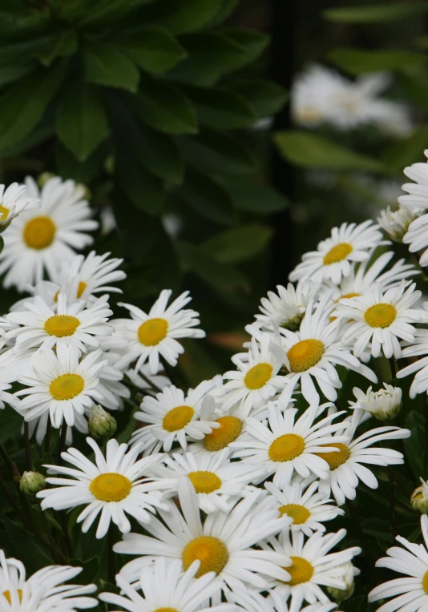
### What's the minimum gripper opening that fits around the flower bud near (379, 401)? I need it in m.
Roughly 0.021 meters

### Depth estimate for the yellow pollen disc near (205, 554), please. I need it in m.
Roughly 0.438 meters

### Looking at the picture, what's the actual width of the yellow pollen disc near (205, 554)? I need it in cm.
Roughly 1.7 centimeters

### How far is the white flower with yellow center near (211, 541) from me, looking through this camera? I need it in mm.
Roughly 446 millimeters

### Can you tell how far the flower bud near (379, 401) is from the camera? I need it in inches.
Roughly 18.8 inches

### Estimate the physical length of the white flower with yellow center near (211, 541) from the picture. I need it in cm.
Roughly 6.3 centimeters

